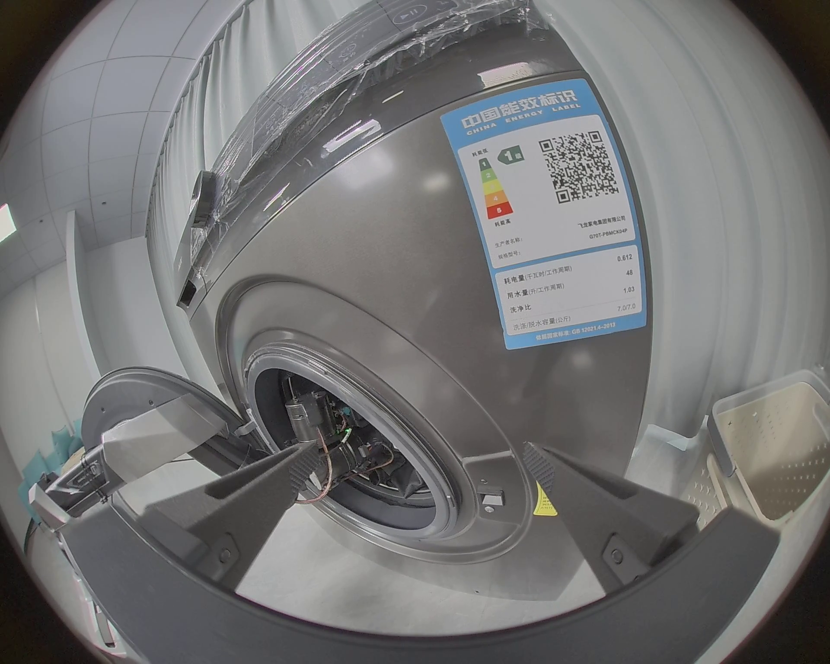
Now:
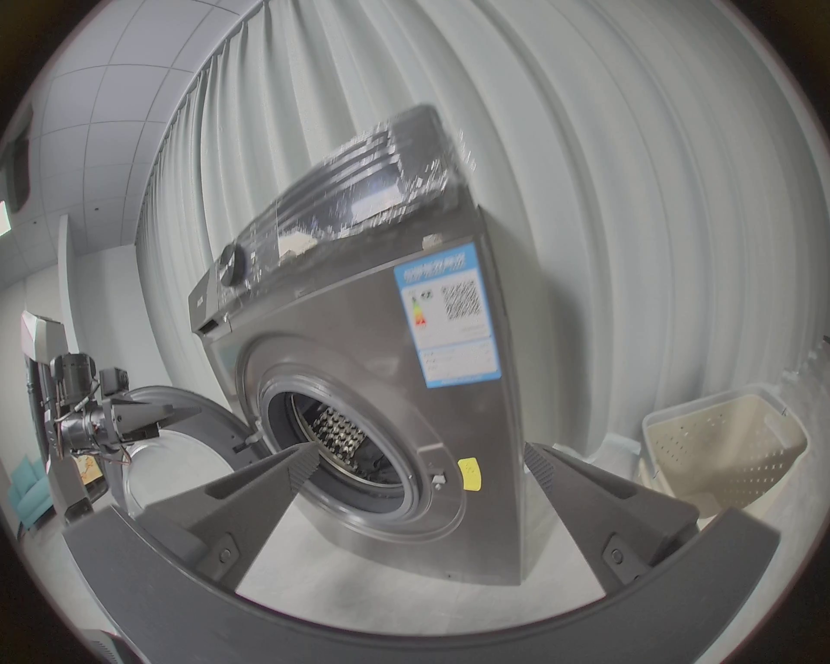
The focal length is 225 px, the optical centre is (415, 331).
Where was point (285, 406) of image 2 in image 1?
[280, 389]
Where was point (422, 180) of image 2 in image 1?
[486, 1]
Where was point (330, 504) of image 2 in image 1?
[336, 511]
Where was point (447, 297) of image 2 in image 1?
[552, 160]
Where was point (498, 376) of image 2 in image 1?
[643, 323]
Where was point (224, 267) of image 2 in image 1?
[193, 205]
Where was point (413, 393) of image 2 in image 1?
[470, 365]
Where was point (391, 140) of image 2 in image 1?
out of view
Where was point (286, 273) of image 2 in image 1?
[261, 177]
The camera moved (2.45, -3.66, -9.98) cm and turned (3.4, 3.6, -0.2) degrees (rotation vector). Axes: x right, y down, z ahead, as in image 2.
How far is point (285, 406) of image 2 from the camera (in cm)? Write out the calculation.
Match in image 1: (280, 389)
Lens distortion: too large to triangulate
Depth by eye ~ 39.7 cm
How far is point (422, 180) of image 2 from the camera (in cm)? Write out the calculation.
Match in image 1: (486, 1)
Lens distortion: too large to triangulate
Depth by eye ~ 14.2 cm
